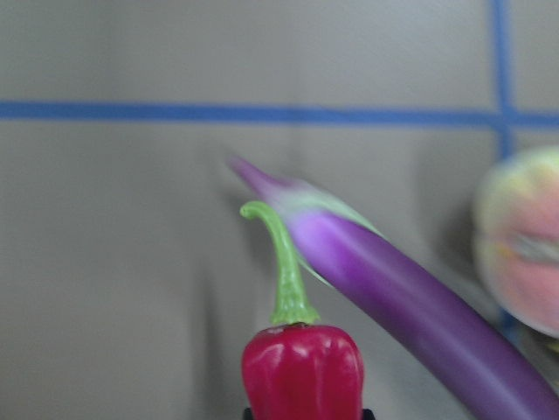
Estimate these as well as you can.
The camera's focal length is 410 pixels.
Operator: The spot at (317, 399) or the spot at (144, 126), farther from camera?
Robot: The spot at (144, 126).
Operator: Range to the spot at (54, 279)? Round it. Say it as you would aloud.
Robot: Twenty-one centimetres.
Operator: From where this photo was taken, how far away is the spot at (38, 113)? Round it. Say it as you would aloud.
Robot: Twenty-one centimetres.
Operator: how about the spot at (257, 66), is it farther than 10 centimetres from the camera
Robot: Yep.
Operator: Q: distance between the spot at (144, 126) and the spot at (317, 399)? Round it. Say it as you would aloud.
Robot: Sixteen centimetres.
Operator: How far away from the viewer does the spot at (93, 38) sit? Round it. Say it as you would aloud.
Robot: Twenty-one centimetres.
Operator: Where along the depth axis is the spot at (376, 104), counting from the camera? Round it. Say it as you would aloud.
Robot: Twenty-two centimetres.
